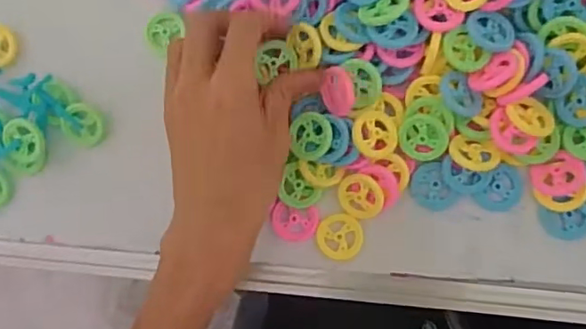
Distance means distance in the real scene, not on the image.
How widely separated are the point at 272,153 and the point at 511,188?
0.15 metres

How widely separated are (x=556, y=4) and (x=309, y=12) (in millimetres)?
144

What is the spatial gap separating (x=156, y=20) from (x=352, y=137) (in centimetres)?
15.6

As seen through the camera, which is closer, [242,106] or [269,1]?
[242,106]

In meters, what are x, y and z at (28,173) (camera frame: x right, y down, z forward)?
(-0.186, 0.007, 0.389)

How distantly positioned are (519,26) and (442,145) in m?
0.09

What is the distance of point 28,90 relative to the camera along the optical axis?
0.38m

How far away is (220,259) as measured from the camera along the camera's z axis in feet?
0.96

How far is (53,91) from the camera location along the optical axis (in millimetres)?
370

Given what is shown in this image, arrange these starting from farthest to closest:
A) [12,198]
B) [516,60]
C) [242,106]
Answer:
[12,198], [516,60], [242,106]

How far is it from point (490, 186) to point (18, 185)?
31.8 centimetres

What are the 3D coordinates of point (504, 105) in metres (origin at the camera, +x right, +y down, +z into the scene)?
(0.124, -0.035, 0.326)

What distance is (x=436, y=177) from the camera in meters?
0.34

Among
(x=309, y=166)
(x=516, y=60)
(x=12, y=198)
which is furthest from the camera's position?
(x=12, y=198)

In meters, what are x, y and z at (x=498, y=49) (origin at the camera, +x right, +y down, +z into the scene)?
(0.120, -0.067, 0.323)

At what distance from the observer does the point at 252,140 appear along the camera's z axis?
28.9cm

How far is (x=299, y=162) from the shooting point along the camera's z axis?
0.35 metres

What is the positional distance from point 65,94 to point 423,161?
9.51 inches

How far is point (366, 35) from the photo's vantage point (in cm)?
33.0

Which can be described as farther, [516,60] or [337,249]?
[337,249]

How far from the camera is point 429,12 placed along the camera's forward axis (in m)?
0.33

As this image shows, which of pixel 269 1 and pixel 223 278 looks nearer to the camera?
pixel 223 278

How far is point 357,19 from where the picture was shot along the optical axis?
1.081ft
